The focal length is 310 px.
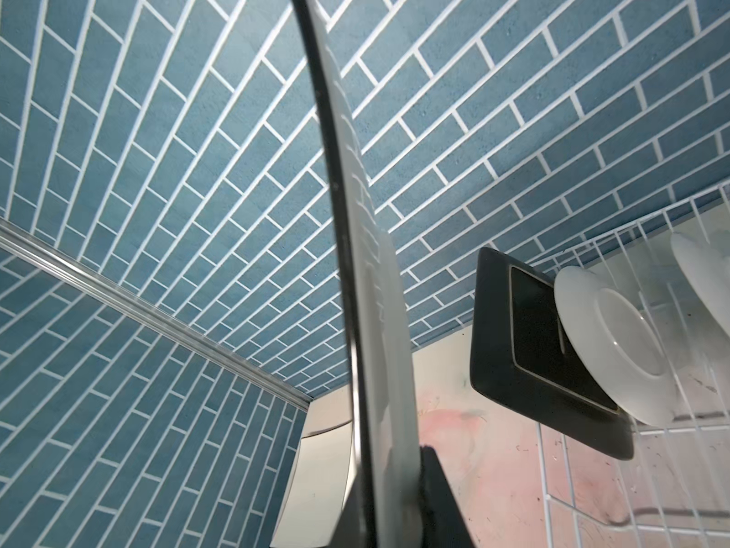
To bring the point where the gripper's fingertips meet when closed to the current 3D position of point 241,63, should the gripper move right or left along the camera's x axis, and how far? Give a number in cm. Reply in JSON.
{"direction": "left", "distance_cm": 16.6}

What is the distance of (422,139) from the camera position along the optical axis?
446 mm

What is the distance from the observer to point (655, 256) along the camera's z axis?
420 mm

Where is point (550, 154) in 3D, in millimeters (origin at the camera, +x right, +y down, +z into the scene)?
(270, -160, 425)

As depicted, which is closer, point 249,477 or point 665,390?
point 665,390

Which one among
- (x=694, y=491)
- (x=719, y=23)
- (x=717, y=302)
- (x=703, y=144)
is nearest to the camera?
(x=717, y=302)

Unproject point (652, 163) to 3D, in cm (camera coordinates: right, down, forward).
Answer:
(41.1, -14.9, 40.6)

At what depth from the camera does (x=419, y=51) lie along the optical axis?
1.264 feet

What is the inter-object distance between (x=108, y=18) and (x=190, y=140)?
141mm

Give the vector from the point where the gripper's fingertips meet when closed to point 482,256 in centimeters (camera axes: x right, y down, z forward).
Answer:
(14.6, -7.5, 29.6)

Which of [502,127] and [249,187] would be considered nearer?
[502,127]

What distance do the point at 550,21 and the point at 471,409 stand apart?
0.52m

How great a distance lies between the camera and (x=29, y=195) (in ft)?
2.11

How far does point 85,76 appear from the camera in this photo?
0.48 meters

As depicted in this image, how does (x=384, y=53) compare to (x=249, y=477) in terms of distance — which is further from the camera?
(x=249, y=477)

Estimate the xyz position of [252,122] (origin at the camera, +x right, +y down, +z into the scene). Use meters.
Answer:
(-0.160, -0.205, 0.477)

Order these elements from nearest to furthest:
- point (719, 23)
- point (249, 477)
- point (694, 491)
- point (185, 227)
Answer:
point (694, 491) → point (719, 23) → point (185, 227) → point (249, 477)

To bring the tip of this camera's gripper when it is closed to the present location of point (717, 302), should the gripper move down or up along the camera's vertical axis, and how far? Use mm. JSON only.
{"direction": "up", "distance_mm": 34}

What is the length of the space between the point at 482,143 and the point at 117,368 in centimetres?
84.3

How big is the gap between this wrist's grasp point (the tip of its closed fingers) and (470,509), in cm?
44.1

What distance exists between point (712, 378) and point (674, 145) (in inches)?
11.47

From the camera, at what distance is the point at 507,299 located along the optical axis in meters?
0.34

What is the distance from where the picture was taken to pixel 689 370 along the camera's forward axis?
12.41 inches

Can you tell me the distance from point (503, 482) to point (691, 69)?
0.54 m

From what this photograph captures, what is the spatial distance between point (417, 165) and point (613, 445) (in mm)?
405

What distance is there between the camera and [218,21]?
16.02 inches

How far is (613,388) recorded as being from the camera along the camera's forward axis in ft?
0.85
